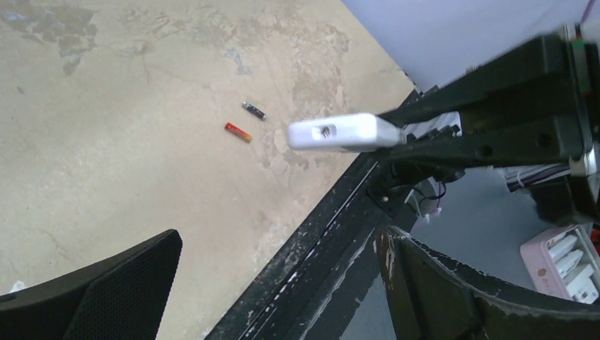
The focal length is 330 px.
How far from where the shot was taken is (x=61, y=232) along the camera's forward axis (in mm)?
363

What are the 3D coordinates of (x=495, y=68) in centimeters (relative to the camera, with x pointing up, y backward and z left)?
(5.8, -18.9, -11.2)

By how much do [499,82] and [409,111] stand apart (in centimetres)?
5.5

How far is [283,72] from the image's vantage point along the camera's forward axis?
23.75 inches

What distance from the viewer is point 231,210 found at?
0.465 meters

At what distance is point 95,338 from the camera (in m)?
0.081

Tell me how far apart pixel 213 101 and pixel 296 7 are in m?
0.315

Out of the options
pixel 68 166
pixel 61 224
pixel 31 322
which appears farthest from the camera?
pixel 68 166

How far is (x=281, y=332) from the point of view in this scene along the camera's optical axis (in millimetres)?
433

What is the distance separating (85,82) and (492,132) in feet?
1.554

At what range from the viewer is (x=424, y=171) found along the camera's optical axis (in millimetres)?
555

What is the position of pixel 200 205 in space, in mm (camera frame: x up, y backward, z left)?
(-49, -447, 136)

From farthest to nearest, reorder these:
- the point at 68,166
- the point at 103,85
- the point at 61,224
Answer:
the point at 103,85 → the point at 68,166 → the point at 61,224

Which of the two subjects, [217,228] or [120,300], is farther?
[217,228]

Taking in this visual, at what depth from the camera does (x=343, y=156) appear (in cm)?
59.9

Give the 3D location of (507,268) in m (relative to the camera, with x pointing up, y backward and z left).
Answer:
(-0.211, -0.691, -0.442)

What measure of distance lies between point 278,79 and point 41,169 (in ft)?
1.222

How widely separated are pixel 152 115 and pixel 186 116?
0.151 ft

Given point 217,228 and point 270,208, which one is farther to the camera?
point 270,208

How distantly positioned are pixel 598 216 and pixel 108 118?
41.81 inches

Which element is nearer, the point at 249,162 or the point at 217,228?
the point at 217,228

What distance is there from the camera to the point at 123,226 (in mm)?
394

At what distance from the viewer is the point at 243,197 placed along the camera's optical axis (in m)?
0.480
